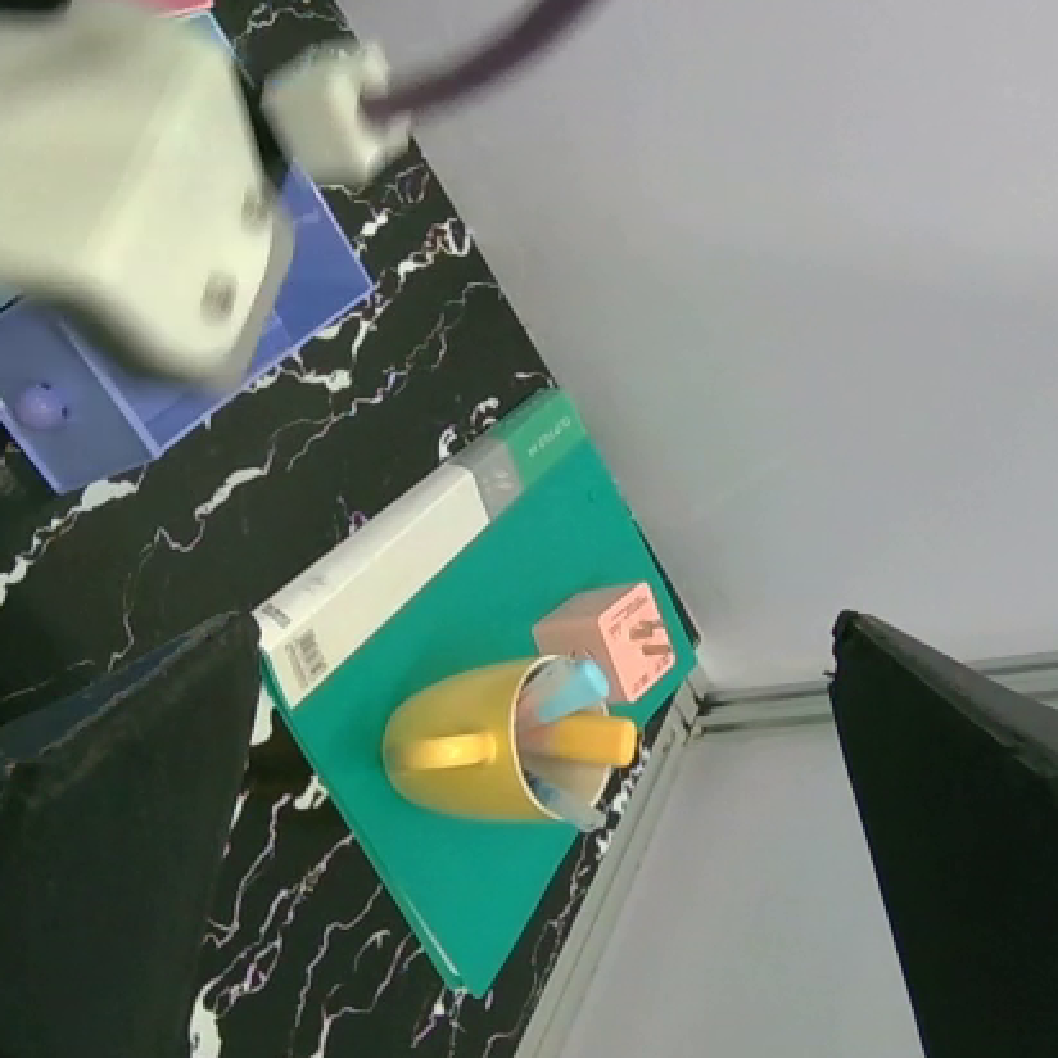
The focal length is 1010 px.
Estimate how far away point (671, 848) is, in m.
0.75
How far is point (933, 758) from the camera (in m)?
0.11
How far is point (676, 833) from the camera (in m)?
0.76
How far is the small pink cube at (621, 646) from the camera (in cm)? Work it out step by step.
Actual span ≈ 7.3 cm
Opposite edges: (574, 599), (656, 681)
Apparent span = √((656 − 574)² + (681 − 599)²) = 116 px
Depth = focal length × actual span ÷ apparent span = 1010 × 7.3 ÷ 116 = 63.6 cm
